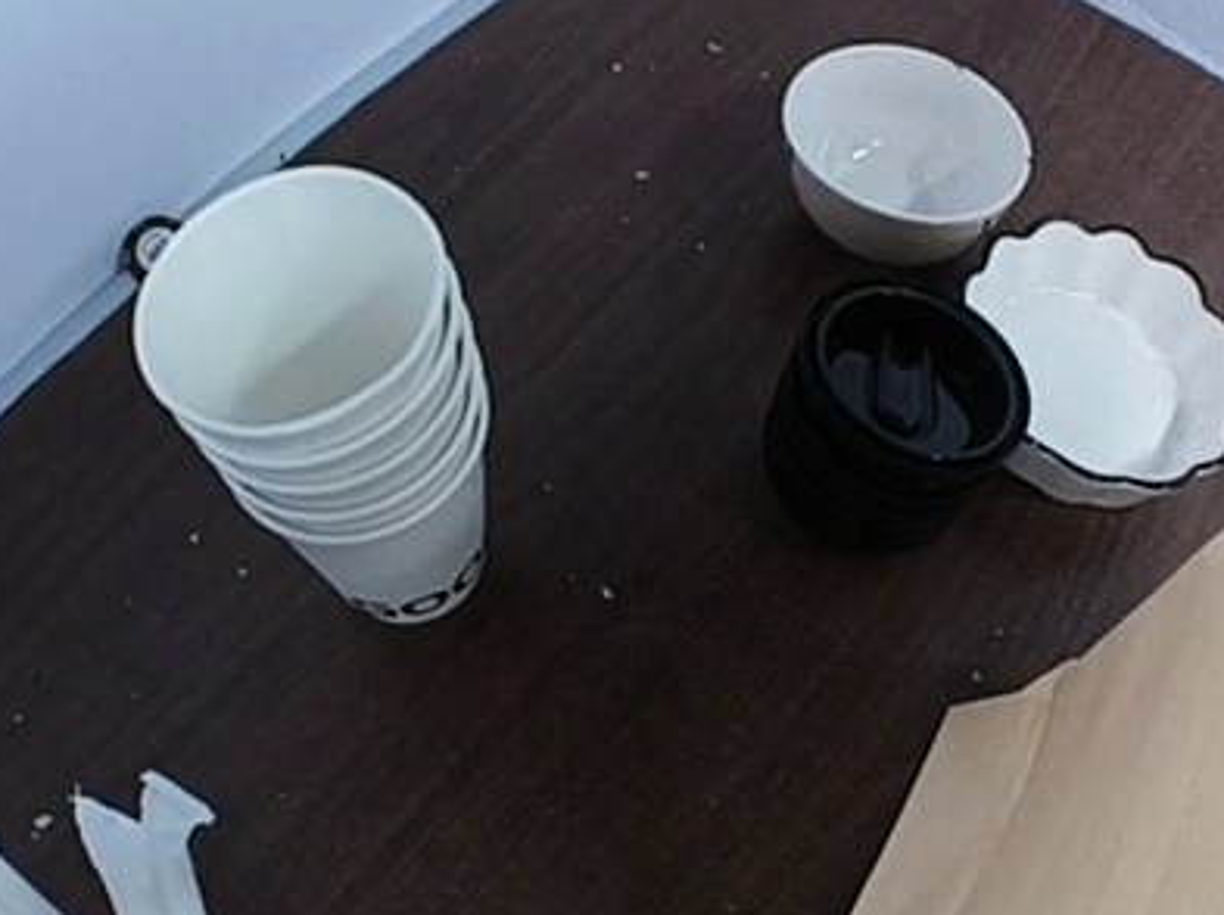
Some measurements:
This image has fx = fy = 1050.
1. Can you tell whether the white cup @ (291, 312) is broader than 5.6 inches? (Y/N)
N
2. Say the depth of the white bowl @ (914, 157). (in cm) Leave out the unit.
48.2
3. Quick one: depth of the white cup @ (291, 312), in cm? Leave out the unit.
30.5
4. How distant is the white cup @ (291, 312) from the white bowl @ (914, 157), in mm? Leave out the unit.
333
